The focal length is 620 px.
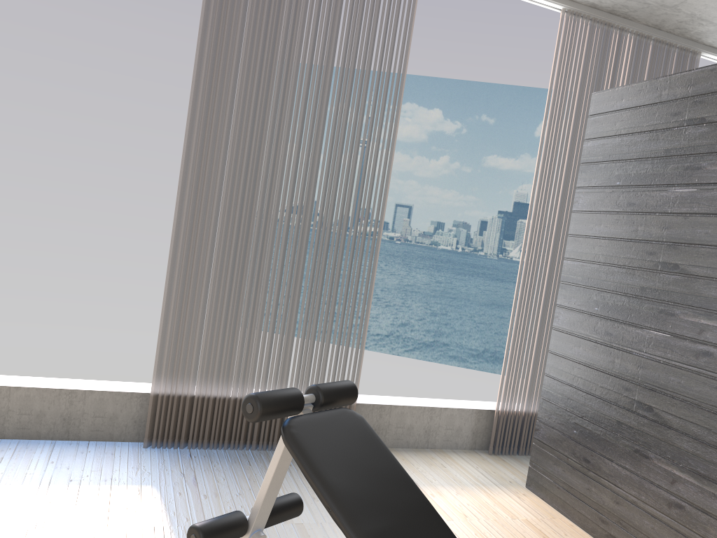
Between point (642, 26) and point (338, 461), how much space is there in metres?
3.45

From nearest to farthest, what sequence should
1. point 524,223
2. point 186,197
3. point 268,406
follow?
point 268,406 → point 186,197 → point 524,223

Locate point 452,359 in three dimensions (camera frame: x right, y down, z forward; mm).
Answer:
(4922, 4702, 32450)

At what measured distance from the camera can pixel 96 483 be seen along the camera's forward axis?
268 centimetres

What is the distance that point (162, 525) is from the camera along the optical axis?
7.90 feet

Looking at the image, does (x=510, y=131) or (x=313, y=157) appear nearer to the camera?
(x=313, y=157)

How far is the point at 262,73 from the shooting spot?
3.14 m

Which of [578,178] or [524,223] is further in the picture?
[524,223]

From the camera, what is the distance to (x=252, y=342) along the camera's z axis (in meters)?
3.28

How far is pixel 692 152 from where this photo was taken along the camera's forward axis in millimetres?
2623

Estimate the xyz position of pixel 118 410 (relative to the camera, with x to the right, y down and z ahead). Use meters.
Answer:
(-1.22, 0.72, 3.15)

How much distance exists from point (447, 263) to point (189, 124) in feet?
97.8

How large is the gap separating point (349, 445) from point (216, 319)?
158 cm

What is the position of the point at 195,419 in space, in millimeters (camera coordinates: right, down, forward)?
(-849, 783, 3223)

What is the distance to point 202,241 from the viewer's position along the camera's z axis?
316 centimetres

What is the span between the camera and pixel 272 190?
322 cm

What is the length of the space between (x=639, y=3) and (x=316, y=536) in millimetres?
3309

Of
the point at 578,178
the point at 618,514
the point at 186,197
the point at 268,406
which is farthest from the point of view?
the point at 578,178

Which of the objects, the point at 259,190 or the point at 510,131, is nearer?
the point at 259,190

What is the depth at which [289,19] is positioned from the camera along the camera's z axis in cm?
319

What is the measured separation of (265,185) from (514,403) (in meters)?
2.03

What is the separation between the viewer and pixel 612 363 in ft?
9.52

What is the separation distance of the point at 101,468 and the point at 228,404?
690mm
